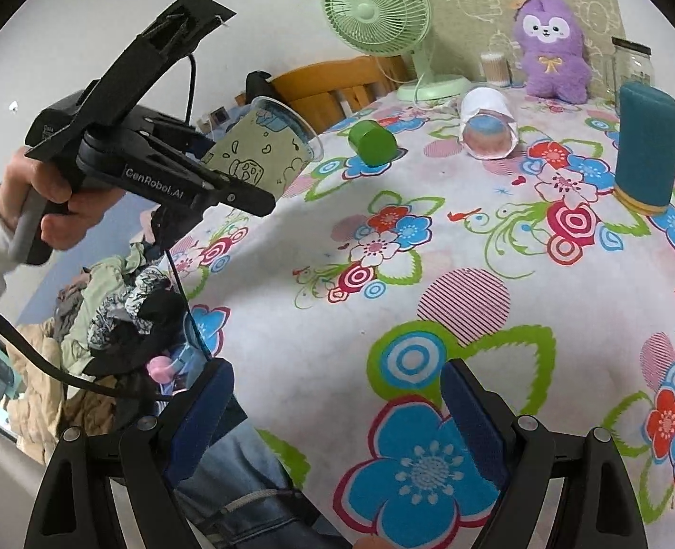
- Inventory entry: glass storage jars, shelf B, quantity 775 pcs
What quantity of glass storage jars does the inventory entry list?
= 775 pcs
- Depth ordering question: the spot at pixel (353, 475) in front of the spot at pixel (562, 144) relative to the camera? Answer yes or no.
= Yes
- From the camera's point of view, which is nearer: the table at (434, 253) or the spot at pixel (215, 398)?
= spot at pixel (215, 398)
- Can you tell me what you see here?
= A person's hand holds a black gripper gripping a patterned cup next to a table with a colorful floral cloth, where a green fan, a purple plush toy and a few containers stand, while clothes are piled up on the left.
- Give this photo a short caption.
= A hand-held gripper holds a cup beside a table with a bright floral cloth.
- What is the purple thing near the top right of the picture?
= A plush toy
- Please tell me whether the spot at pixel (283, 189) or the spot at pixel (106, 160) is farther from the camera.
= spot at pixel (283, 189)
